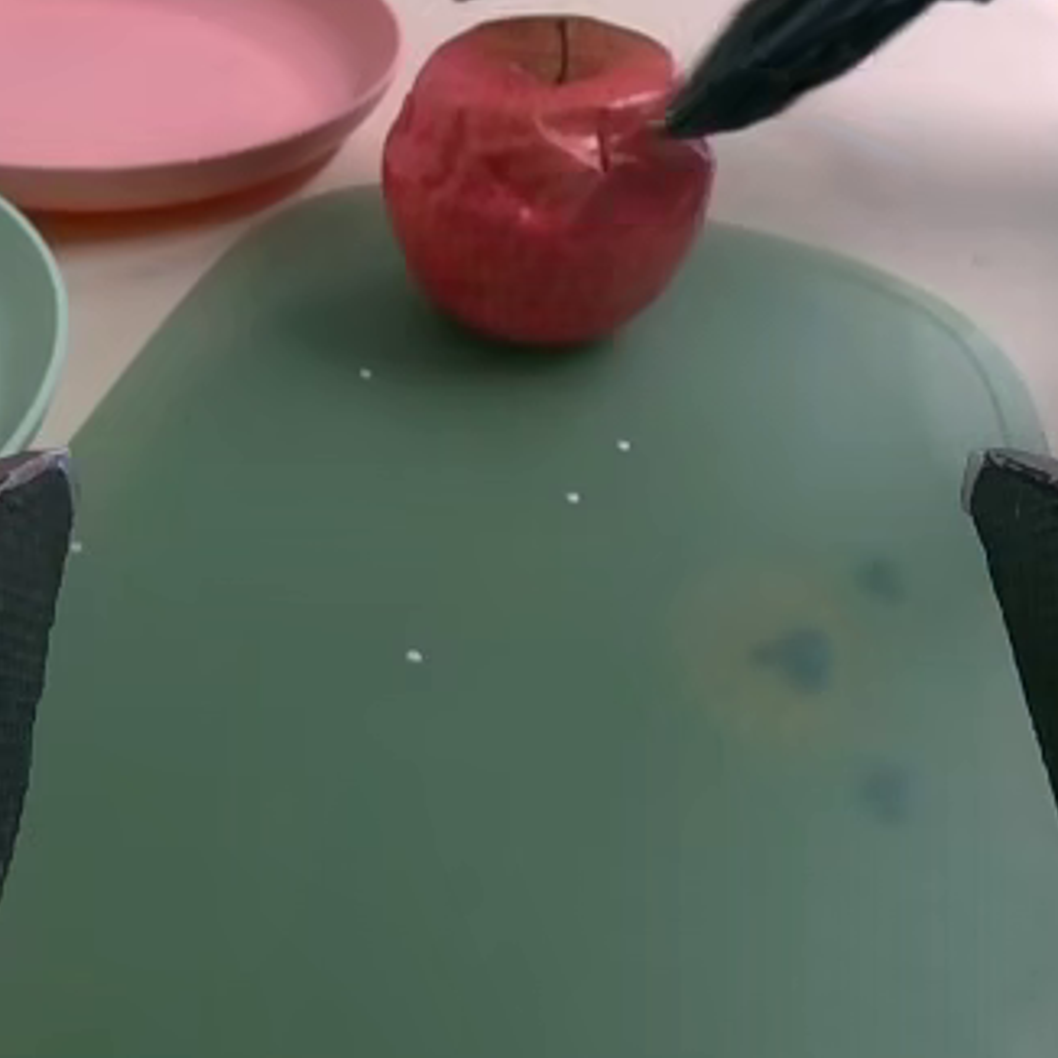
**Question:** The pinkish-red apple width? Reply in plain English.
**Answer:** 0.073 m

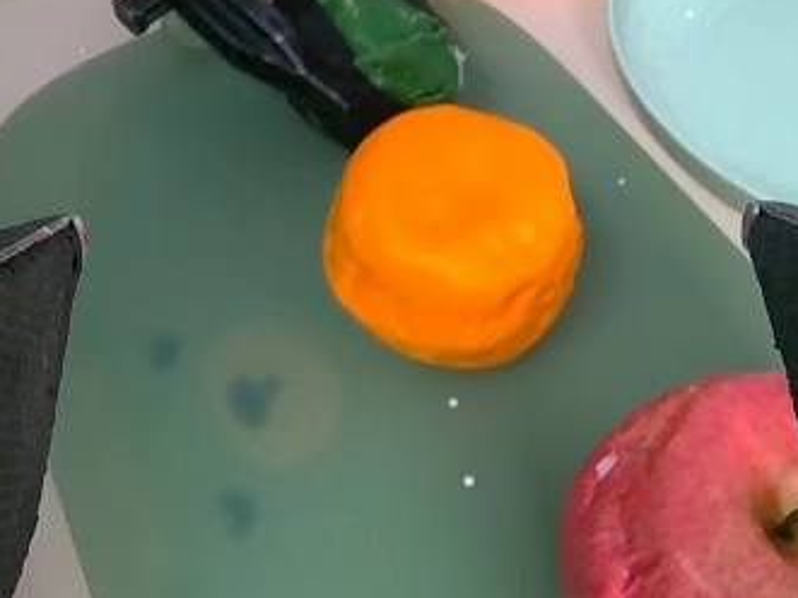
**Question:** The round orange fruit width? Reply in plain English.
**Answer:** 0.067 m

